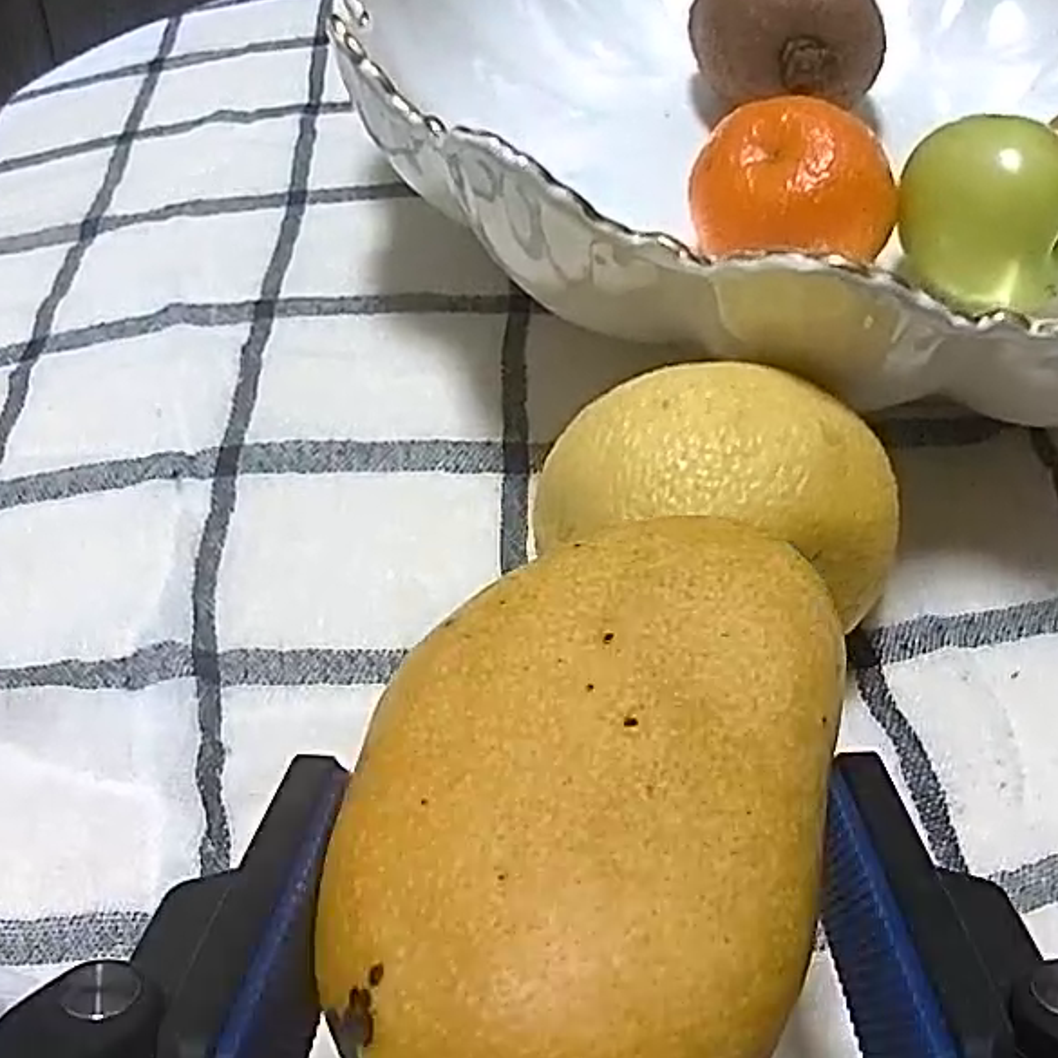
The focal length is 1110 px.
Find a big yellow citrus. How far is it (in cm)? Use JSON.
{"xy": [722, 454], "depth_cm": 16.3}
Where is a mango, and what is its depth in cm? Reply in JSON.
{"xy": [576, 861], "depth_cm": 9.0}
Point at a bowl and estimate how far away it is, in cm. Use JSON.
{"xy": [521, 210], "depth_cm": 19.2}
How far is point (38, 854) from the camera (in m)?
0.166
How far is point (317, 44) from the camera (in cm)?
37.1
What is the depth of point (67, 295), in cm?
27.0
